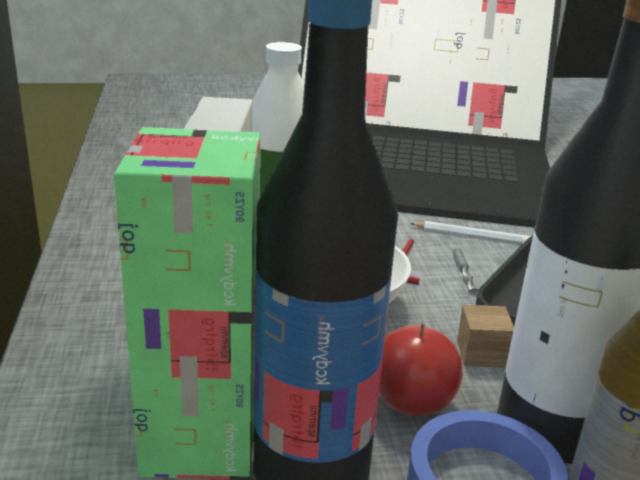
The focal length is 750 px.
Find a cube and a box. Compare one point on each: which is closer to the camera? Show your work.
Cube: at (485, 335), depth ≈ 57.9 cm
Box: at (190, 298), depth ≈ 41.0 cm
Depths: 41.0 < 57.9
Closer to the camera: box
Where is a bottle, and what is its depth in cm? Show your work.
Location: (323, 269)
Edges: (256, 239), (394, 241)
Apparent span = √((394 - 256)² + (241 - 239)²) = 138 px
True span ≈ 7.3 cm
Depth = focal length · true span / apparent span = 750 · 7.3 / 138 = 39.7 cm
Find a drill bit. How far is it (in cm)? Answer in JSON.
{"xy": [464, 269], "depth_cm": 71.3}
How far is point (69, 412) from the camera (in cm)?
52.1
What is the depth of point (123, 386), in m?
0.549
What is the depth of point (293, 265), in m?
0.379
